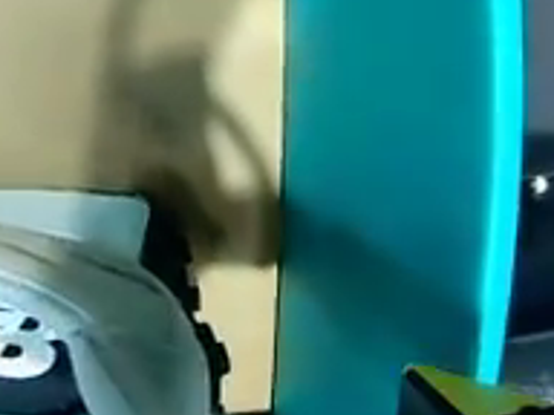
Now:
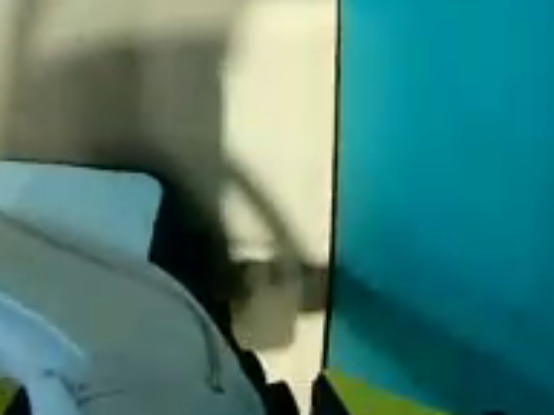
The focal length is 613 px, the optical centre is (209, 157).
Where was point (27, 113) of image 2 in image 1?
[59, 142]
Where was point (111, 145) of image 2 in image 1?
[121, 163]
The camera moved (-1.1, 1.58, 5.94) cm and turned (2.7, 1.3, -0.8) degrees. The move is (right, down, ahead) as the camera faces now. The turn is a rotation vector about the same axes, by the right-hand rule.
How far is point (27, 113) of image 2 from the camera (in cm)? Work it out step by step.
Match in image 1: (59, 142)
Lens distortion: too large to triangulate
Estimated depth ≈ 16.2 cm
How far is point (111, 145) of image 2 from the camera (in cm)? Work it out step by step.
Match in image 1: (121, 163)
Lens distortion: small
Without the rotation = (121, 163) rotated by (-2.7, -1.3, 0.8) degrees = (106, 191)
Shift in y = 191 - 145 = 46 px
Pixels from centre = 191 - 157 = 34 px
Depth = (focal length × move down - pixels from centre × move ahead) / shift = (613 × 1.58 - 34 × 5.94) / 46 = (968.54 - 201.96) / 46 = 766.58 / 46 = 16.7 cm
